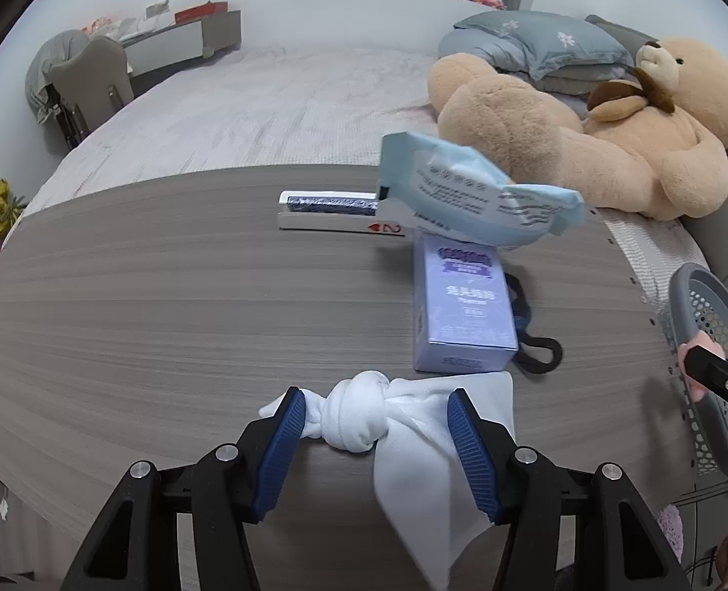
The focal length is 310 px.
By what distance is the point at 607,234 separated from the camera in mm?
248

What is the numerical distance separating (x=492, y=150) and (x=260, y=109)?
1.699ft

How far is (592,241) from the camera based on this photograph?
9.30 inches

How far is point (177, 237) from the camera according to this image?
20.0cm

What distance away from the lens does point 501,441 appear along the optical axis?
0.079 meters

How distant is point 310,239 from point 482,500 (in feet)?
0.584

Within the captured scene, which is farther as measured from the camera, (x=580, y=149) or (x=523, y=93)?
(x=580, y=149)

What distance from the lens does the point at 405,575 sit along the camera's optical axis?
0.091 metres

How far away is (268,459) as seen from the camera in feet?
0.241

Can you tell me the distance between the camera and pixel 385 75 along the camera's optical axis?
826 millimetres

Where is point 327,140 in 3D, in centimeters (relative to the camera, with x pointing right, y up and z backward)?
(-6.5, 26.8, -48.6)

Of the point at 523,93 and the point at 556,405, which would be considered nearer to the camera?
the point at 556,405

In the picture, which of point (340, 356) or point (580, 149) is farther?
point (580, 149)

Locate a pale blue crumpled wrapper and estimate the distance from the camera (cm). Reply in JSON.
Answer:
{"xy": [473, 200], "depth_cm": 12.7}

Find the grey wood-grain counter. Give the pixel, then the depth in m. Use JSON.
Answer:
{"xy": [175, 306], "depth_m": 0.165}

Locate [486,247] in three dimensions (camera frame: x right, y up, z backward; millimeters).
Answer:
(69, 28, -164)

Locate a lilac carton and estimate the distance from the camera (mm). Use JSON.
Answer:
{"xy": [460, 306], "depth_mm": 139}

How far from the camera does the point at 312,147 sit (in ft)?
1.538

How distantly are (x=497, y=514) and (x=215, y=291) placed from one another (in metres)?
0.178

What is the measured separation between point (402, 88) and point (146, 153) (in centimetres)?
68.2
